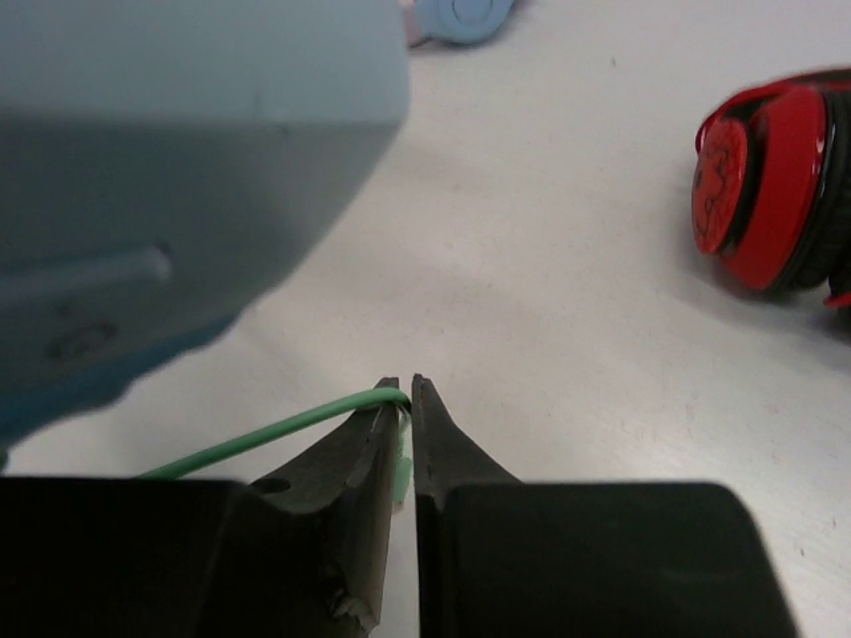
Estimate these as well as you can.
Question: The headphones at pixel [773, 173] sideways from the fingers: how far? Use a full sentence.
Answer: The lateral offset of the headphones at pixel [773, 173] from the gripper fingertips is 139 millimetres to the right.

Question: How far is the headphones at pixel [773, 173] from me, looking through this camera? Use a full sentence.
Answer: Seen from the camera, the headphones at pixel [773, 173] lies at a depth of 198 millimetres.

